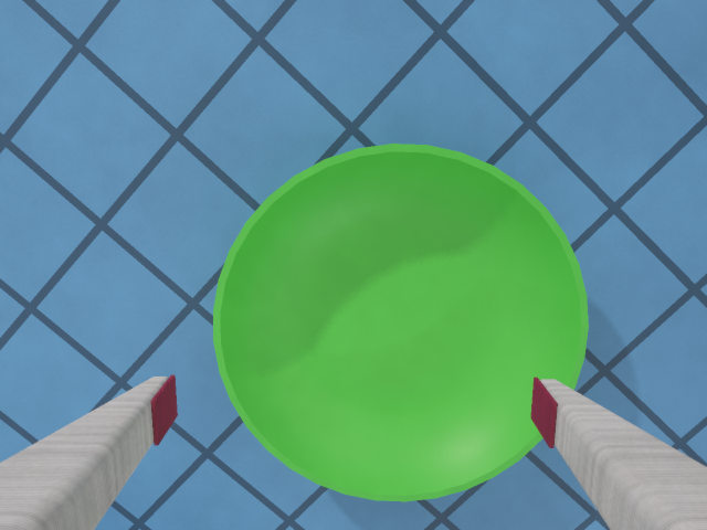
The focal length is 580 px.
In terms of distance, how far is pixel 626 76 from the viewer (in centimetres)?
24.2

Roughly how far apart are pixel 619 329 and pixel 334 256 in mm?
134

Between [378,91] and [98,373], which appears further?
[98,373]

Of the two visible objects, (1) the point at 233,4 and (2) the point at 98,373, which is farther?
(2) the point at 98,373

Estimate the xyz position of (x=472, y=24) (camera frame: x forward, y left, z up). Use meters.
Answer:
(0.239, -0.049, 0.099)

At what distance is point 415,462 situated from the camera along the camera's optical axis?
0.260 metres

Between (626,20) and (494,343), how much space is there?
0.146 meters

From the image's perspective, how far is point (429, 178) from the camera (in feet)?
0.770

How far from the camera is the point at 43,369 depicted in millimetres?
275

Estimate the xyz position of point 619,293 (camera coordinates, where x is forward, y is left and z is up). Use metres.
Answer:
(0.262, -0.120, -0.013)

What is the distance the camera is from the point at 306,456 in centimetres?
25.3

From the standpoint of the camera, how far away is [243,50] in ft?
0.797

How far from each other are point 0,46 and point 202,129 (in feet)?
0.296

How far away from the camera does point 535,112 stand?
0.246 m

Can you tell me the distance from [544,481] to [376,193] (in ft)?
0.536

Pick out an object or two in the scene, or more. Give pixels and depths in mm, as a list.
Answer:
- bowl (398, 321): 262 mm

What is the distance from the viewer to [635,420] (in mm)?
275
